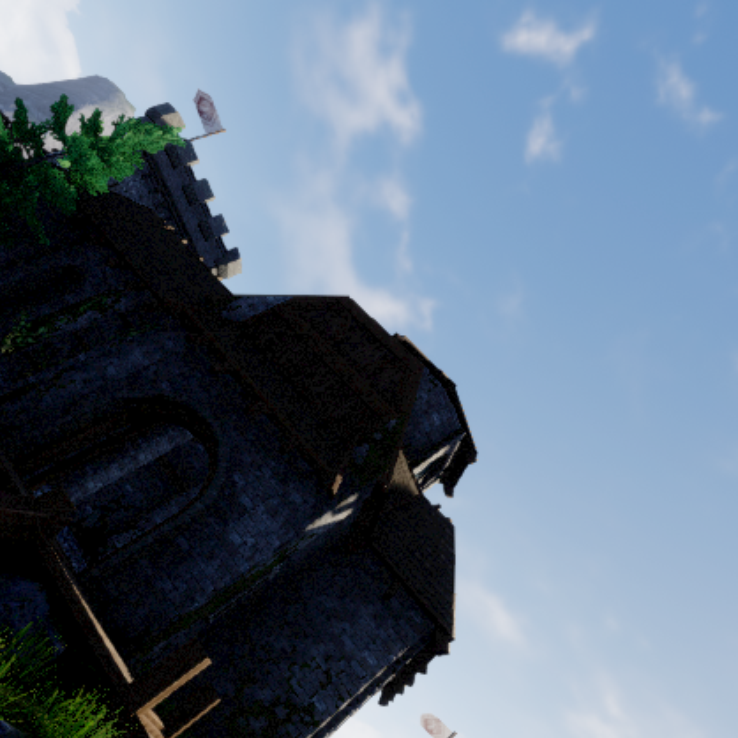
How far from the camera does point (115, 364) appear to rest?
502 inches

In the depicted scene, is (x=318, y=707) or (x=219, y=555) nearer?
(x=219, y=555)

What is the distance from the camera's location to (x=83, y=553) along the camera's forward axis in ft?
58.0

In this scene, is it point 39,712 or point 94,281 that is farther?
point 94,281

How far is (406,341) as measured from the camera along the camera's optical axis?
62.6ft

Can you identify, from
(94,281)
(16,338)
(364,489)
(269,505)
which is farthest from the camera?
(94,281)

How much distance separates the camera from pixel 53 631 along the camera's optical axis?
24.2 feet

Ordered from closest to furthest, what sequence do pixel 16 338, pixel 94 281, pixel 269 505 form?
1. pixel 269 505
2. pixel 16 338
3. pixel 94 281

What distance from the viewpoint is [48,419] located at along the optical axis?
1158cm

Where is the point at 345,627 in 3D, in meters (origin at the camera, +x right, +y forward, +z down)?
(-0.61, 12.76, 6.05)

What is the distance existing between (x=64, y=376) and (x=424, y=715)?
4617 cm

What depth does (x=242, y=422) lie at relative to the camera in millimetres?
12384

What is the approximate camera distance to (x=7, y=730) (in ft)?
15.5

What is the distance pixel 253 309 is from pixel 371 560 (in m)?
7.09

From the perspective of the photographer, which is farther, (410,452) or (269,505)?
(410,452)

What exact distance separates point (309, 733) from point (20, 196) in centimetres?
1707

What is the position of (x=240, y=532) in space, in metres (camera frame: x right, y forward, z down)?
(-2.56, 10.69, 3.20)

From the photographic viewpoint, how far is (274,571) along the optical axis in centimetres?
1187

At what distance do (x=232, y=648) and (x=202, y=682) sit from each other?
2.97 ft

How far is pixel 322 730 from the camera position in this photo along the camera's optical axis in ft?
38.7

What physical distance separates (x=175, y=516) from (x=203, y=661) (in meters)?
4.37

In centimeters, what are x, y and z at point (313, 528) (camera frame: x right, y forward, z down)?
(-119, 1129, 328)

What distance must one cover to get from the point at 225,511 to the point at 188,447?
1107cm
